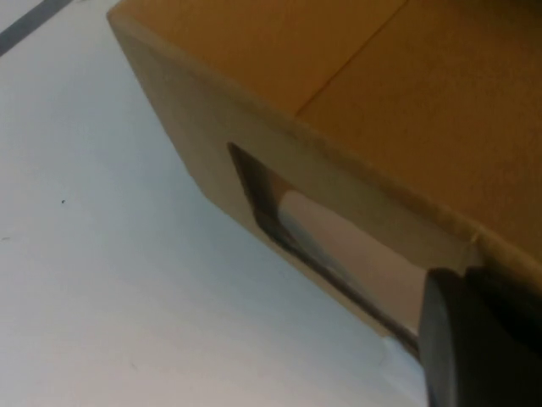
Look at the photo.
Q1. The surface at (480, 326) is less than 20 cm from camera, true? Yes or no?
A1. Yes.

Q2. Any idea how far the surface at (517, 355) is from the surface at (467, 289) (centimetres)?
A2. 3.1 cm.

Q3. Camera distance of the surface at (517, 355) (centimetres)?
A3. 6.7 cm.

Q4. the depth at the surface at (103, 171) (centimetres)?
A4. 45.0 cm.

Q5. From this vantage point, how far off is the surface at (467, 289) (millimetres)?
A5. 97 mm.

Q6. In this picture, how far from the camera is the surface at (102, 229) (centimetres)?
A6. 41.7 cm.

